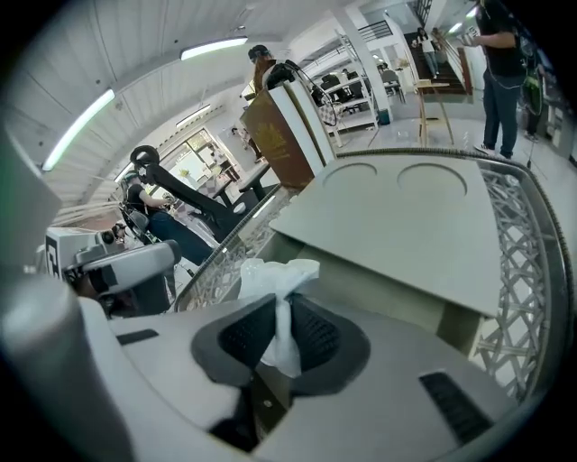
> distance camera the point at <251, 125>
27.0 cm.
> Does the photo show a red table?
No.
